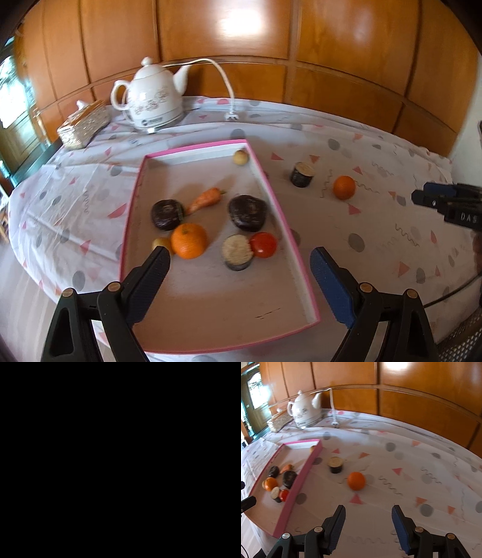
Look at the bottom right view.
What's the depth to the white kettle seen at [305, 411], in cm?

45.8 centimetres

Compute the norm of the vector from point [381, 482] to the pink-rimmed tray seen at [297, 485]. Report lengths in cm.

20.0 centimetres

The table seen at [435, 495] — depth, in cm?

21.3 centimetres

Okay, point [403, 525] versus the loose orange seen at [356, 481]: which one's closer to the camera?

Point [403, 525]

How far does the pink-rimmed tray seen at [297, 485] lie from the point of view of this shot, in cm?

23.3 centimetres

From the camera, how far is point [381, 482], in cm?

25.4 centimetres

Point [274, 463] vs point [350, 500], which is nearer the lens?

Point [350, 500]

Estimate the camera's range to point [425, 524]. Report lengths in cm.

17.0 centimetres

